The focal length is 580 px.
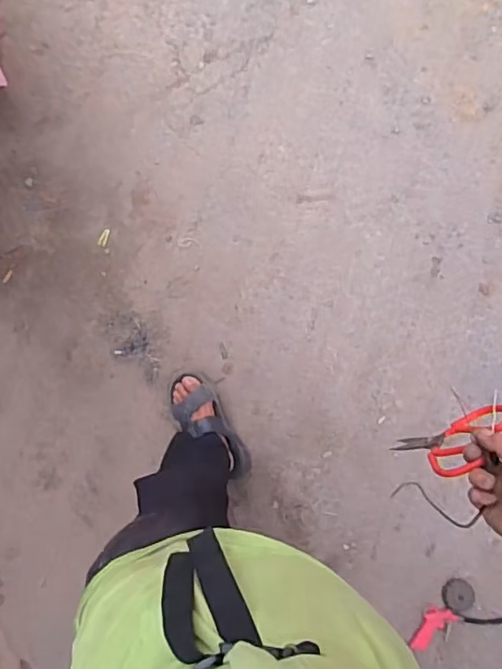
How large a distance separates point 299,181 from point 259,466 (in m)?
0.741

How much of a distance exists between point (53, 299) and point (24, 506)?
52.5cm

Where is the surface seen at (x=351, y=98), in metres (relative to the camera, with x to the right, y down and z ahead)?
(0.263, -0.618, 1.551)

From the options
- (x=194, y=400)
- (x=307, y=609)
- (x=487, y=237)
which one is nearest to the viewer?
(x=307, y=609)

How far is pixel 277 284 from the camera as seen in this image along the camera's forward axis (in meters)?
1.490

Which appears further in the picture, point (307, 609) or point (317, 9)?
point (317, 9)

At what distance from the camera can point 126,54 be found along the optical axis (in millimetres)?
1553

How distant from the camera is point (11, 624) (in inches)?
54.83

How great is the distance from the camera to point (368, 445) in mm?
1462

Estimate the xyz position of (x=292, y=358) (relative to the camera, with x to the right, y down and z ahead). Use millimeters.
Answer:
(106, 62, 1470)

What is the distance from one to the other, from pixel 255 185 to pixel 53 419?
0.789 m

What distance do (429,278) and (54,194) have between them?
3.237 feet

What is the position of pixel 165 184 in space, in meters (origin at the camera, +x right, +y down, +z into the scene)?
(-0.219, -0.384, 1.505)

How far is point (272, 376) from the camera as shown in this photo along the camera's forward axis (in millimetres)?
1466

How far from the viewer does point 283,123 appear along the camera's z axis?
1.540 metres

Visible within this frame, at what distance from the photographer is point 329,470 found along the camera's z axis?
1452 mm

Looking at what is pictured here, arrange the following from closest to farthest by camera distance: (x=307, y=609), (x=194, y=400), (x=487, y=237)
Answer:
(x=307, y=609), (x=194, y=400), (x=487, y=237)

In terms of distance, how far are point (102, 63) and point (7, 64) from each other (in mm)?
241

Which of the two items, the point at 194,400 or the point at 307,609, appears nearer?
the point at 307,609

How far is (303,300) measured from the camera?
1.490 m

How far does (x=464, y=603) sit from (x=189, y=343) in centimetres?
95.3

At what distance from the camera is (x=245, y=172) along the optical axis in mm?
1513

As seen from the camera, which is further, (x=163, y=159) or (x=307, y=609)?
(x=163, y=159)
